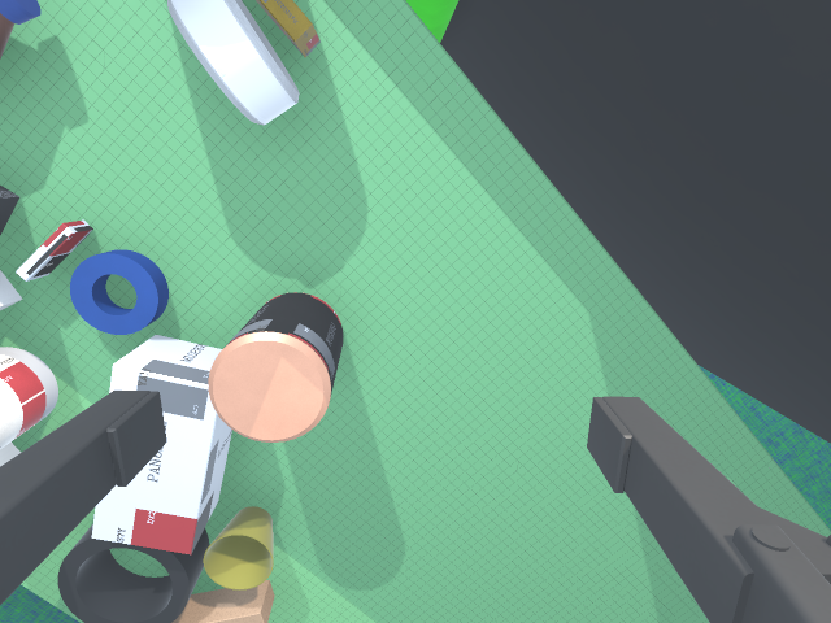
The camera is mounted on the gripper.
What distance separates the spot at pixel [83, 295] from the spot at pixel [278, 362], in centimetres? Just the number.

18.5

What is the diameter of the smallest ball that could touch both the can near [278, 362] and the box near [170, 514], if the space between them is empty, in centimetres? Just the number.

0.9

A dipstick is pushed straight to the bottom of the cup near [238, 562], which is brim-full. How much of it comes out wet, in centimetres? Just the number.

4.3

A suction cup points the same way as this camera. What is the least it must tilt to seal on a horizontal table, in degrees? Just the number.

16

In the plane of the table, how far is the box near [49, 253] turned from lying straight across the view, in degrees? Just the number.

41

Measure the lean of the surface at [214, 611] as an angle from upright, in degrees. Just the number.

0

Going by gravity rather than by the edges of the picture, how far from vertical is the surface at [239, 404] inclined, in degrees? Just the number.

90

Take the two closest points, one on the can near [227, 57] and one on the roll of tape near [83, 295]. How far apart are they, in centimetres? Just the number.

13.8

